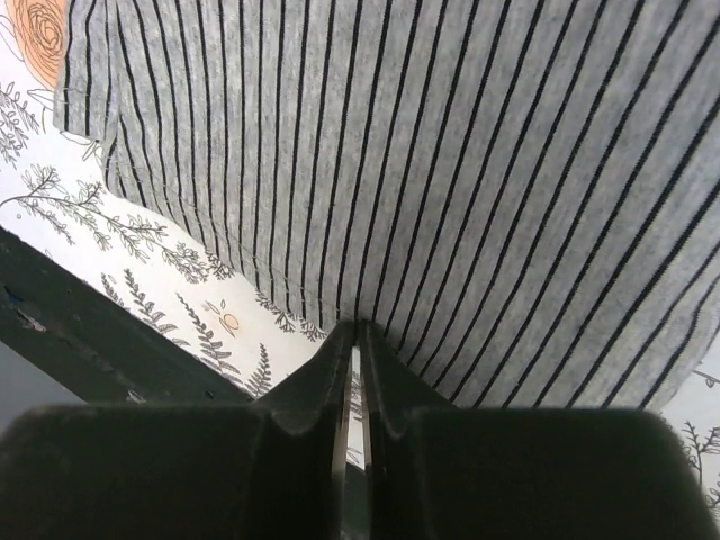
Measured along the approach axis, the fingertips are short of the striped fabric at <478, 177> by 0.3 in.
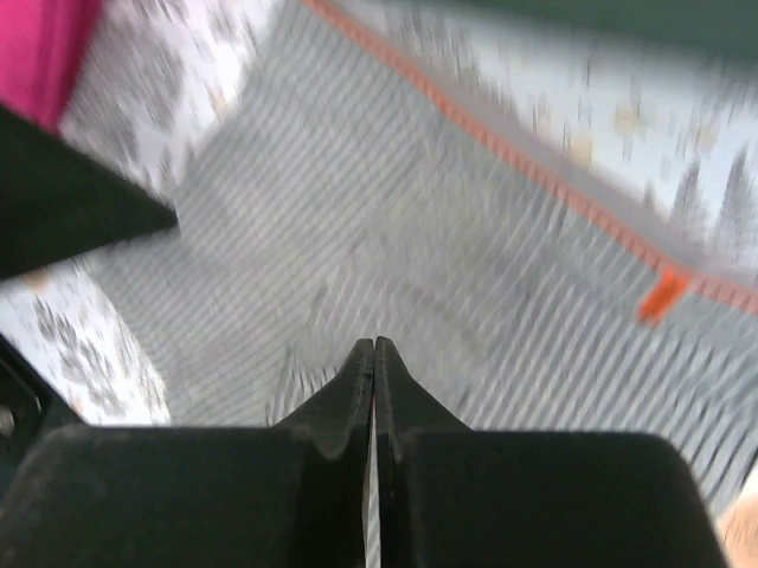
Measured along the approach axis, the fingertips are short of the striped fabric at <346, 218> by 4.4 in.
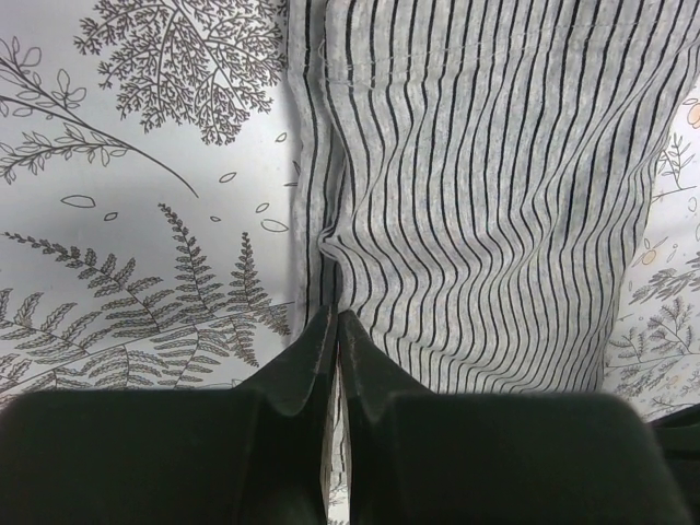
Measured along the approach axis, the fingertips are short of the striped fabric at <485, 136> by 2.0 in.
